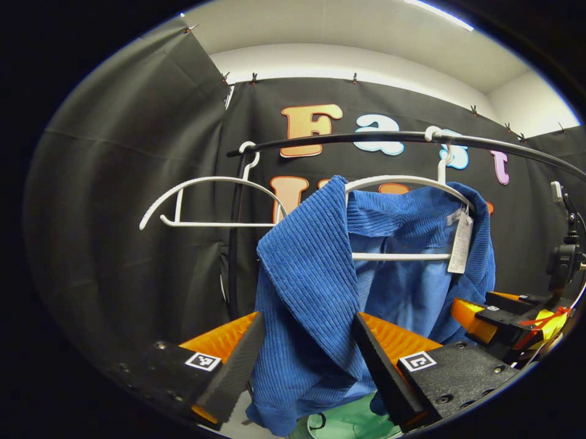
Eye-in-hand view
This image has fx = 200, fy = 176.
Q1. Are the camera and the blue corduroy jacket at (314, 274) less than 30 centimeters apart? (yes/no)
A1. Yes.

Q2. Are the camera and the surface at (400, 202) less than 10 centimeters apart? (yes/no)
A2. No.

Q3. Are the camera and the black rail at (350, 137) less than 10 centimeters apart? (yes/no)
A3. No.

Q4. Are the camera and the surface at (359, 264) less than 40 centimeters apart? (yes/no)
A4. Yes.

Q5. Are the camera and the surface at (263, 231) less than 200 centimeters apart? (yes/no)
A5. Yes.

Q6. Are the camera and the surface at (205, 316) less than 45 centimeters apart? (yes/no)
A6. No.

